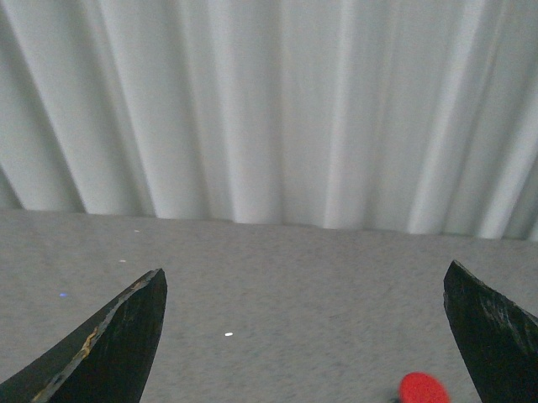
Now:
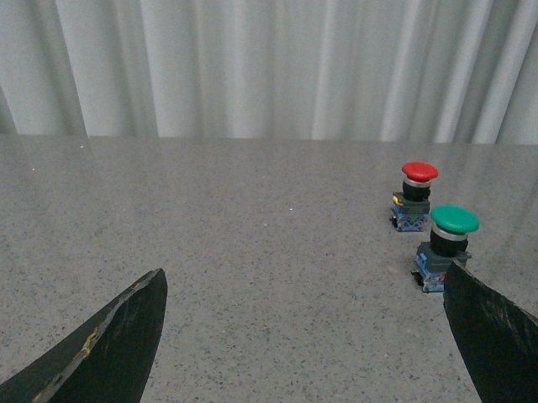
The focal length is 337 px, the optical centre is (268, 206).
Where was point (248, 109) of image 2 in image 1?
[250, 194]
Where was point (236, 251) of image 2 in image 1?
out of view
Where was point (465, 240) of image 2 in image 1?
out of view
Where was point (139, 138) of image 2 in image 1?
[138, 218]
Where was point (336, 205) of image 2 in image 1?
[327, 372]
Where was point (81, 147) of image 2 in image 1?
[77, 232]
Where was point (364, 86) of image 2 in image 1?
[388, 170]
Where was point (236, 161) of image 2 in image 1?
[229, 267]
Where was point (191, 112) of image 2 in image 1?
[189, 193]
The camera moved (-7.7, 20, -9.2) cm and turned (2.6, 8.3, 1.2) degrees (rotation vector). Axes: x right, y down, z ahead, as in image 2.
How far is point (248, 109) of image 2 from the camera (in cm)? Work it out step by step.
Same point in image 1: (250, 194)
Lens distortion: small
Without the rotation = (250, 194) rotated by (-2.6, -8.3, -1.2) degrees = (200, 210)
Disparity in y = 210 - 109 = 101 px
Pixels from centre = 210 - 206 = 4 px
Depth = (focal length * move down - pixels from centre * move ahead) / disparity = (337 * 20 - 4 * (-9.2)) / 101 = (6740 - (-36.8)) / 101 = 6776.8 / 101 = 67.1 cm
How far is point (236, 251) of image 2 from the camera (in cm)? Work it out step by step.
Same point in image 1: out of view, so can't triangulate
Depth by eye ~ 36.2 cm
